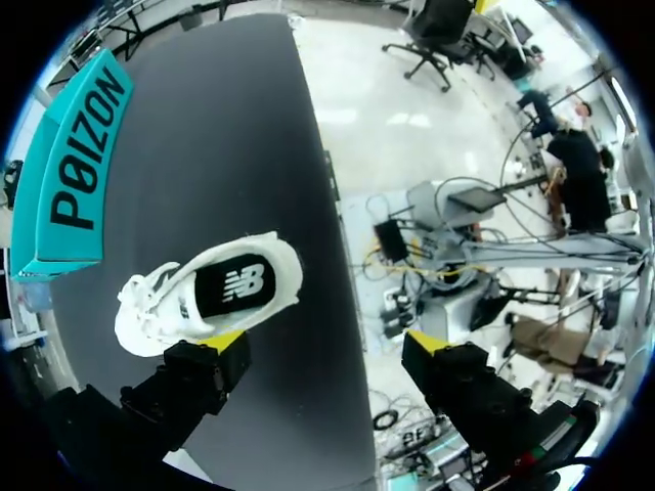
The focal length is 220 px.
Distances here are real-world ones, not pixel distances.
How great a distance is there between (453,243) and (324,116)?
101.1cm

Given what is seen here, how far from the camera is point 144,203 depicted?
0.770ft

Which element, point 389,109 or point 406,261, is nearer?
point 406,261

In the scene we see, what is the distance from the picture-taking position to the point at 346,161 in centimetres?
111.0

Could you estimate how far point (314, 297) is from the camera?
0.279 meters

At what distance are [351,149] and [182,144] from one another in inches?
40.34

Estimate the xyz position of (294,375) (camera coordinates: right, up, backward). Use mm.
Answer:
(-48, -176, -267)

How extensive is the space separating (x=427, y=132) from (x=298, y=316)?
1518 mm

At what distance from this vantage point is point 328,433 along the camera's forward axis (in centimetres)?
27.0

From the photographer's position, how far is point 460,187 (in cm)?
83.5

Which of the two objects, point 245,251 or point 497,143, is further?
point 497,143

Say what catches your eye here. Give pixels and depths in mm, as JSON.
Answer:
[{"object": "black insole", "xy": [229, 285], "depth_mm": 224}, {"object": "shoe", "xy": [206, 293], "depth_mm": 219}]

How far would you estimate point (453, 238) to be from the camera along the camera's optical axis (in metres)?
0.842

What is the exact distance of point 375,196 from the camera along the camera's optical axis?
1.014 meters

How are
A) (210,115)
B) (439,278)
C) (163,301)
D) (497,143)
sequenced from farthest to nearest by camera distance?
(497,143) → (439,278) → (210,115) → (163,301)

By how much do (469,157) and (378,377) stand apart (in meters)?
1.699

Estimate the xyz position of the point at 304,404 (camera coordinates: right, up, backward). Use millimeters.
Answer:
(-36, -233, -267)

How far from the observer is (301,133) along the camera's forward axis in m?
0.285
